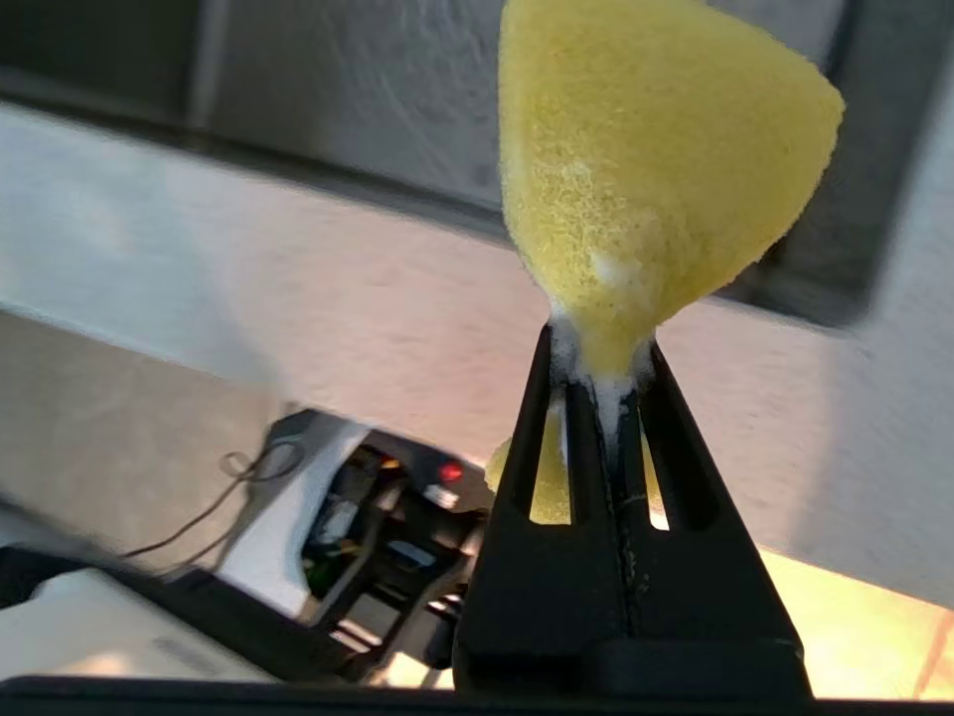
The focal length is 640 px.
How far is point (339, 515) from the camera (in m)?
1.05
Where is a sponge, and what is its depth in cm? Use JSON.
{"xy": [660, 170], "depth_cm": 9.3}
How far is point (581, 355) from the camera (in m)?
0.10
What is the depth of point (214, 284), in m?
0.31
